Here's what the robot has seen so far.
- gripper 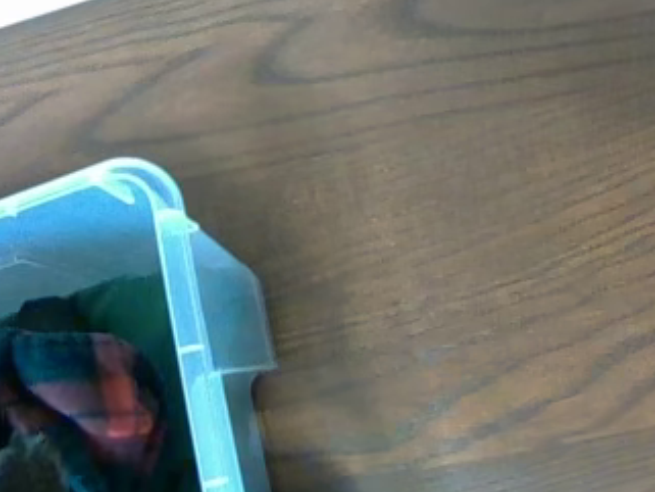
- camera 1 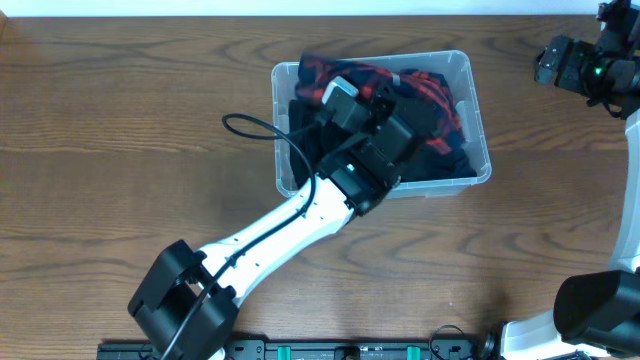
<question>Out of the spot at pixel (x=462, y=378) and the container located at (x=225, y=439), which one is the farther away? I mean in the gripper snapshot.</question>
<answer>The spot at pixel (x=462, y=378)</answer>
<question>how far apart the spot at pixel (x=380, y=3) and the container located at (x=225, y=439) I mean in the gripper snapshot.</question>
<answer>Approximately 29.2 centimetres</answer>
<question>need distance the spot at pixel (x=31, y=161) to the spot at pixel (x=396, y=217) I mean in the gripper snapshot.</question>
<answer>Approximately 26.0 centimetres</answer>
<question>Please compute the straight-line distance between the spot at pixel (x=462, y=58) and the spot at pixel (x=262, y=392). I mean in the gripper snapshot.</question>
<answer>Approximately 23.5 centimetres</answer>
